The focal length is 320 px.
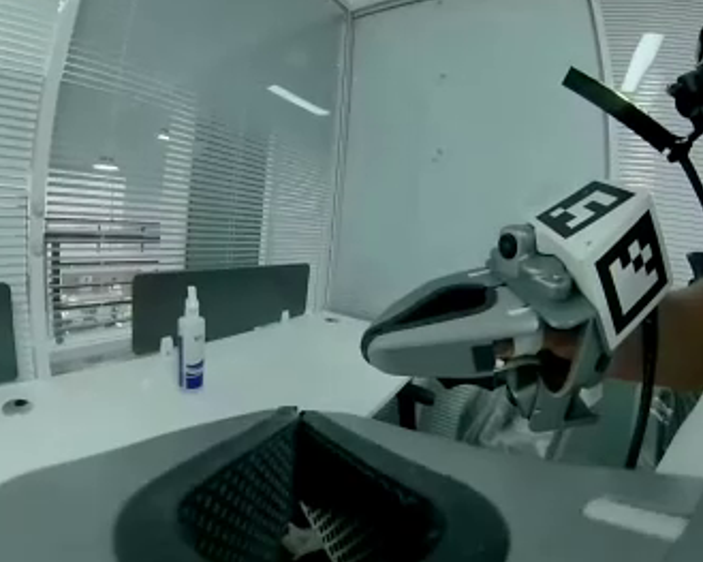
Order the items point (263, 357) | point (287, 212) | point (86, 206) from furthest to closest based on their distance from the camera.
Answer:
point (287, 212) > point (263, 357) > point (86, 206)

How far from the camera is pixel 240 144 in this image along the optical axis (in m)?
1.018

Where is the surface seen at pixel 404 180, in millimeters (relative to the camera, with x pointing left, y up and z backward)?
(-244, 442, -1400)

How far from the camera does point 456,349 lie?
18.0cm

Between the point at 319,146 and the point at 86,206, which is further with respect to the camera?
the point at 319,146

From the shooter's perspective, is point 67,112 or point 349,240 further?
point 349,240

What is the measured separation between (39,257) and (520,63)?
174.5cm

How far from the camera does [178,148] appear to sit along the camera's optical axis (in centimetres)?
82.5

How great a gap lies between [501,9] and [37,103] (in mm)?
1695

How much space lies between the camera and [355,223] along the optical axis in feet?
5.035

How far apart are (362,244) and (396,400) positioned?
719 millimetres

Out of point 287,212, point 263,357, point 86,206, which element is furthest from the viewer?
point 287,212

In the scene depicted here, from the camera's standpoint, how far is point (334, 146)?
4.873ft

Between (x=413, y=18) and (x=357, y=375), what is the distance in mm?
1578

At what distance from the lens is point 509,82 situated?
1139 mm

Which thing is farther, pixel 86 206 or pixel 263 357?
pixel 263 357

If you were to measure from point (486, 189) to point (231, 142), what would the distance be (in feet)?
3.234

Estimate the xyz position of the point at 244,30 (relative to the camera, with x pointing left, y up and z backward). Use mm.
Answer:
(357, 901, -924)

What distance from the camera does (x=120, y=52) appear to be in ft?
1.987

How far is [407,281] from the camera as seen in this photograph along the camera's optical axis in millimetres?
1436

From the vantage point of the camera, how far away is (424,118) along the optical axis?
132.8 centimetres

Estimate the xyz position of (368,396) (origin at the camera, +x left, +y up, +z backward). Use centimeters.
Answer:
(-4.9, -30.4, -83.8)

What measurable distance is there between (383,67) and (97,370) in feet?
5.497
